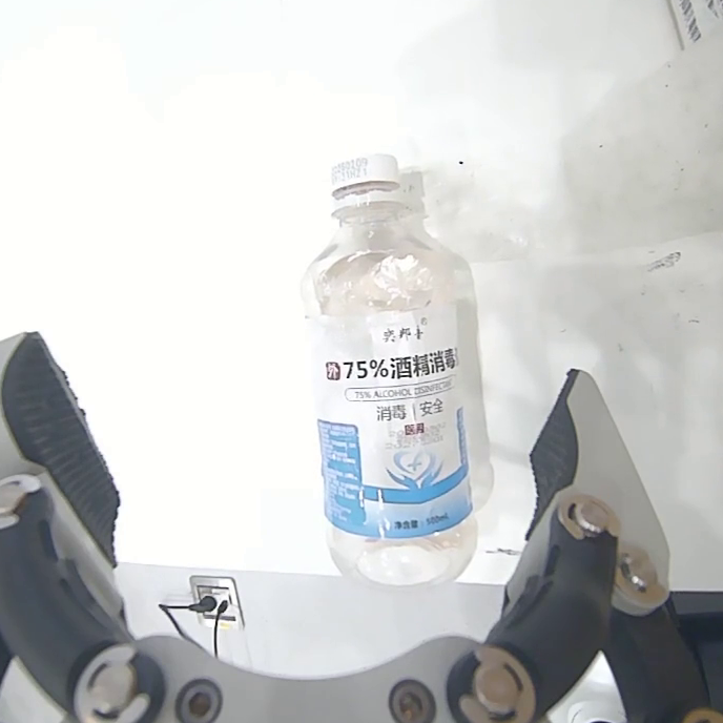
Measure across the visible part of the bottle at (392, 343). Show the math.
Real size: about 17.3 cm
Edges: (374, 154), (417, 584)
Size in the image = sqrt((417 - 374)^2 + (584 - 154)^2) = 432 px
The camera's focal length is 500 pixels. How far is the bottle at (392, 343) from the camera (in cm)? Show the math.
Distance from the camera = focal length * real size / size in the image = 500 * 17.3 / 432 = 20.0 cm
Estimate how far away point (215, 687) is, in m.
0.06
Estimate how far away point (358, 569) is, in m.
0.21
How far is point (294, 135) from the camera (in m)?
0.25
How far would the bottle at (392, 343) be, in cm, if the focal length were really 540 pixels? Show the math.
Distance from the camera = focal length * real size / size in the image = 540 * 17.3 / 432 = 21.6 cm
